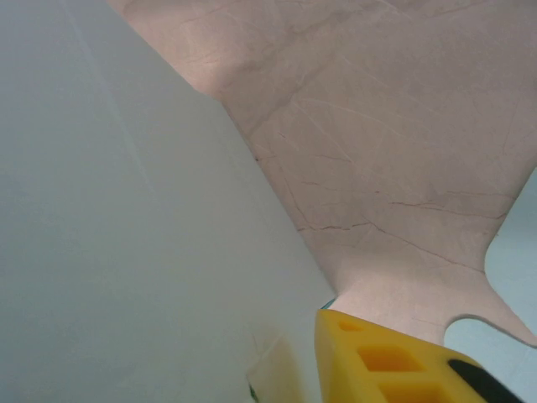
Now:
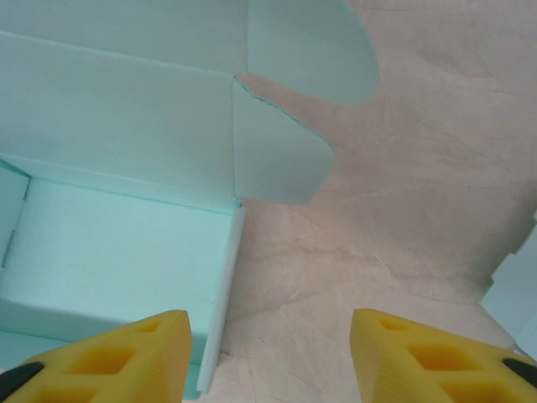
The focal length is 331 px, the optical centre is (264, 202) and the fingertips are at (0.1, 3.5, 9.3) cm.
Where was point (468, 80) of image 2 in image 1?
out of view
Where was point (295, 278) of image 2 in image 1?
[298, 64]
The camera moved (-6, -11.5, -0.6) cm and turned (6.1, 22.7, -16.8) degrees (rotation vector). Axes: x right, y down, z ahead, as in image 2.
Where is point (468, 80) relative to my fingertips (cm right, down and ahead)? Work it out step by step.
Same point in image 1: out of view, so can't triangulate
Estimated depth ≈ 22.8 cm
Right of the camera ≈ 14.2 cm
Down from the camera ≈ -8.6 cm
Offset = (right, down, depth) - fingertips = (14.2, -8.6, 22.8) - (0.1, 3.5, 9.3) = (14.1, -12.1, 13.5) cm
Is that point where the fingertips would close? no
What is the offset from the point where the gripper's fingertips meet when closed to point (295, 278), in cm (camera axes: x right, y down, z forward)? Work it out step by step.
Same point in image 1: (298, 64)
Lens distortion: small
Without the rotation = (298, 64) rotated by (-6.1, -22.7, 16.8) degrees = (201, 98)
Shift in y = 98 - 278 = -180 px
Pixels from centre = 98 - 202 = -104 px
Depth = (focal length × move down - pixels from centre × move ahead) / shift = (331 × (-11.5) - (-104) × (-0.6)) / (-180) = (-3806.5 - 62.4) / (-180) = -3868.9 / (-180) = 21.5 cm
Right of the camera = (x - centre x) × depth / focal length = (295 - 264) × 21.5 / 331 = 2.0 cm
Down from the camera = (y - centre y) × depth / focal length = (278 - 202) × 21.5 / 331 = 4.9 cm
Offset = (right, down, depth) - fingertips = (2.0, 4.9, 21.5) - (0.1, 3.5, 9.3) = (1.9, 1.4, 12.2) cm
Is that point where the fingertips would close? no
